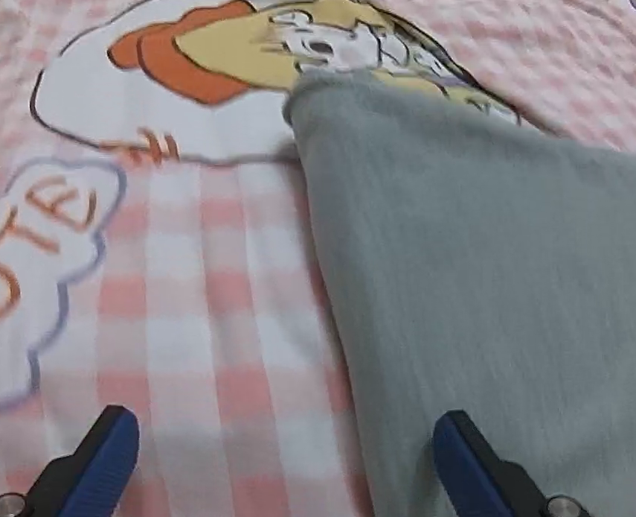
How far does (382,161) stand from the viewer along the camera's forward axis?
0.509 ft

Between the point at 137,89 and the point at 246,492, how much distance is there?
206 mm

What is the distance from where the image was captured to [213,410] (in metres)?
0.13

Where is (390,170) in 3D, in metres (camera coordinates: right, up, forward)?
(0.025, 0.030, 0.155)

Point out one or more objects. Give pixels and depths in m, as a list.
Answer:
- pink checked bedspread (190, 305): 0.143 m

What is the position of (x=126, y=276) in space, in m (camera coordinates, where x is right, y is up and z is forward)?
(-0.064, -0.006, 0.145)

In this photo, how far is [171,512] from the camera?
4.57 inches

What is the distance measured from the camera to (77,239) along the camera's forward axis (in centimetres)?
15.0

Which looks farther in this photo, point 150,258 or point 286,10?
point 286,10

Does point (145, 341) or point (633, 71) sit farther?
point (633, 71)

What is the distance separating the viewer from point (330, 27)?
1.049 ft

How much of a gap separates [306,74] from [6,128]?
18.0 centimetres

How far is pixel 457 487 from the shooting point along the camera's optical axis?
9.3cm

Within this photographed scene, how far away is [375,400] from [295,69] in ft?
0.62

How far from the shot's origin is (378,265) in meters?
0.14

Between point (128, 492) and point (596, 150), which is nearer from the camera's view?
point (128, 492)

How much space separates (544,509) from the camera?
0.07 metres

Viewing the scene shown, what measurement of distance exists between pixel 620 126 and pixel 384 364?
0.974 ft
